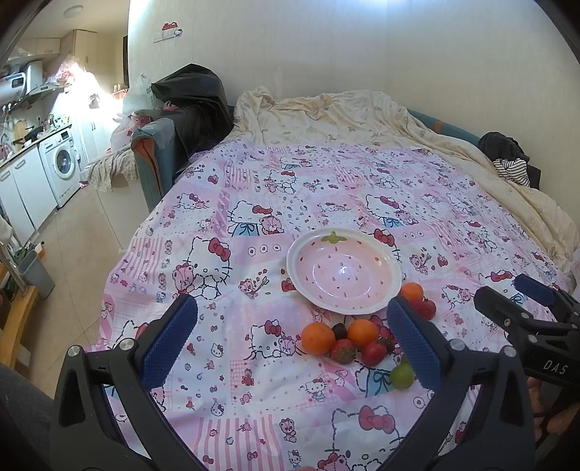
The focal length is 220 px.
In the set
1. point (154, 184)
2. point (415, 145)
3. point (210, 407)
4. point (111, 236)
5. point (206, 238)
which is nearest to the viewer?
point (210, 407)

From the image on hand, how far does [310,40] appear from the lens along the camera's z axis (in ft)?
3.940

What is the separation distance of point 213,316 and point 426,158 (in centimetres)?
108.5

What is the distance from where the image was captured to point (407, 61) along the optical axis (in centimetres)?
115.2

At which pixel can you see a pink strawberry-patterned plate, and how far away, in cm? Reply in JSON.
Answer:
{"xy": [294, 269], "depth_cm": 35.7}

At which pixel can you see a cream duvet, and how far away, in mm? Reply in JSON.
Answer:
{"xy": [344, 119], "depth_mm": 1300}

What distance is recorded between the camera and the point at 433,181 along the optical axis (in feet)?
2.254

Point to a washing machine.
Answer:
(63, 162)

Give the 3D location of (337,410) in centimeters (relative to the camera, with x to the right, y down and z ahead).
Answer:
(4.9, 18.7, 17.6)

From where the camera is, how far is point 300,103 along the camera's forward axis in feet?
4.408

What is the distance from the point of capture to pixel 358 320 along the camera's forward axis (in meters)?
0.271

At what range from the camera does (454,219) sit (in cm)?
49.6

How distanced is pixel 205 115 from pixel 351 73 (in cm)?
117.3

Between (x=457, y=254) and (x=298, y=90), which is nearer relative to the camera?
(x=457, y=254)

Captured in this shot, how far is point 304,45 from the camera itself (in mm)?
1216

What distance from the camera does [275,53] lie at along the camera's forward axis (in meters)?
1.222

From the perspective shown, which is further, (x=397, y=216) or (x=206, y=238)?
(x=397, y=216)

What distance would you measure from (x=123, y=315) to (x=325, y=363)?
0.290m

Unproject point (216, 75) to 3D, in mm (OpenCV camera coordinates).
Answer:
(-482, -1015, 1125)

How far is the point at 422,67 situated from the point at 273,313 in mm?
1768
